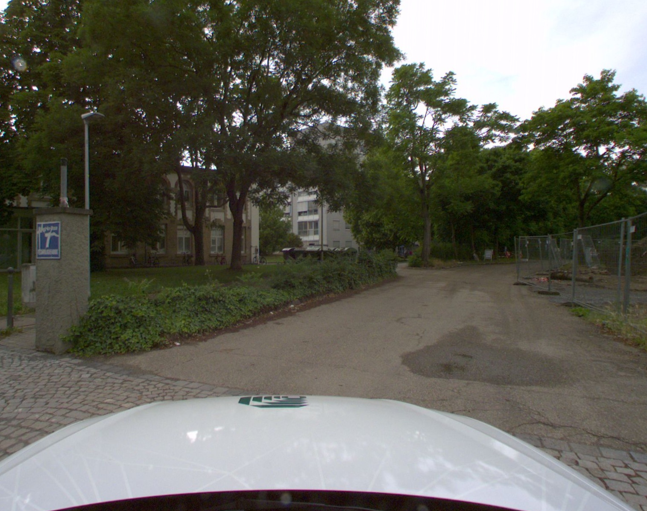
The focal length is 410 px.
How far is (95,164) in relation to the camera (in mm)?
13283

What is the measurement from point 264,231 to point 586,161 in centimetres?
3455

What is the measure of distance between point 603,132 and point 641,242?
2140 cm

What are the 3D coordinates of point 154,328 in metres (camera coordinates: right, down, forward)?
(-2.46, 1.04, 5.75)

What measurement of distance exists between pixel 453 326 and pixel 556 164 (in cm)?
2645

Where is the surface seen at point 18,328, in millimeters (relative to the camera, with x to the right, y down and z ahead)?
(-4974, 1180, 6168)

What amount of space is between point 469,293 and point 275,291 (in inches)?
293

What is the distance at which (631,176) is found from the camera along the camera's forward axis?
940 inches

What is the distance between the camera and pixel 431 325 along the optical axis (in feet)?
26.5

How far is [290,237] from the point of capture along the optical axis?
6059 cm

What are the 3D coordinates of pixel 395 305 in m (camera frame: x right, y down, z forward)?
(1.69, 1.23, 10.73)

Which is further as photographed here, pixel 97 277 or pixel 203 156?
pixel 97 277

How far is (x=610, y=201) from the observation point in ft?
101

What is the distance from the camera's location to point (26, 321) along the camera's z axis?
7143mm

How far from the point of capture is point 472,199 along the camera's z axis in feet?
108

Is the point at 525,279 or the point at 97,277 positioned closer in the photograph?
the point at 97,277

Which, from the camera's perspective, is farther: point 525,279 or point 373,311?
point 525,279

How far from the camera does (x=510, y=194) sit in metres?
38.8

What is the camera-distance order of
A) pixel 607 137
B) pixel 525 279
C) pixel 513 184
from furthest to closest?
pixel 513 184
pixel 607 137
pixel 525 279

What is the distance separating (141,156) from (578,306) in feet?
41.1

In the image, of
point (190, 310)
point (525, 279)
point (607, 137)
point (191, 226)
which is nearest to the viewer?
point (190, 310)

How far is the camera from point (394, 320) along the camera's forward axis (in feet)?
27.7

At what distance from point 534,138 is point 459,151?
13.9 ft
